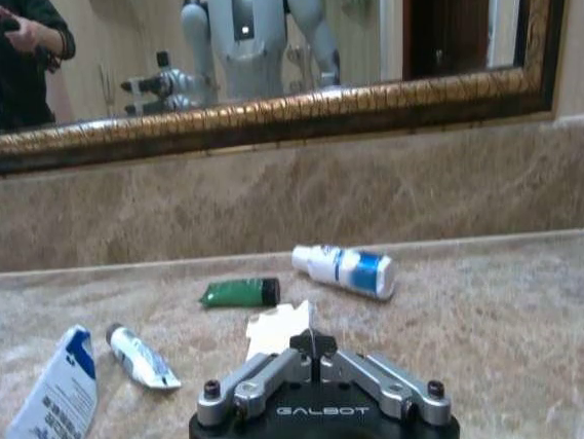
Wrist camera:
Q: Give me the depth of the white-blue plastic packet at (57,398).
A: approximately 10.5 inches
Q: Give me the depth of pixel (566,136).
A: approximately 17.1 inches
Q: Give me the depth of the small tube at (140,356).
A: approximately 12.7 inches
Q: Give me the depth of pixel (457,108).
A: approximately 17.6 inches
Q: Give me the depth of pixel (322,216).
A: approximately 19.7 inches
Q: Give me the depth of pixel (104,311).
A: approximately 17.5 inches
